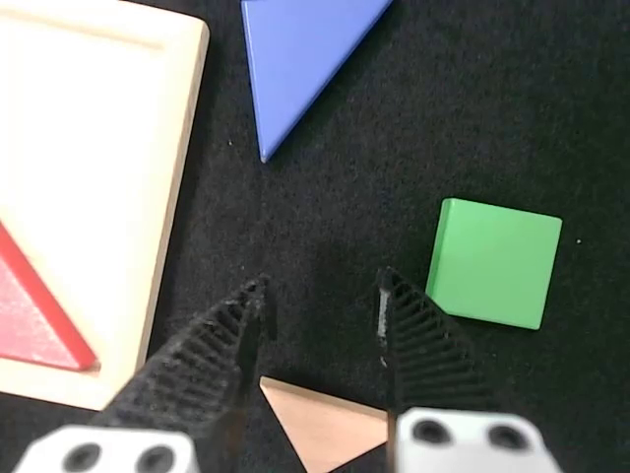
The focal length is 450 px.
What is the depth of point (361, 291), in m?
0.145
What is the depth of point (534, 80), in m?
0.144
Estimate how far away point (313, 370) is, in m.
0.146
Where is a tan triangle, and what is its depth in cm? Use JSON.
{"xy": [329, 429], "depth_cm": 14.2}
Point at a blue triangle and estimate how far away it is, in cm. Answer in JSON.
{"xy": [300, 39], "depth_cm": 13.4}
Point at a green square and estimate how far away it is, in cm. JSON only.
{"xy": [493, 251], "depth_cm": 13.8}
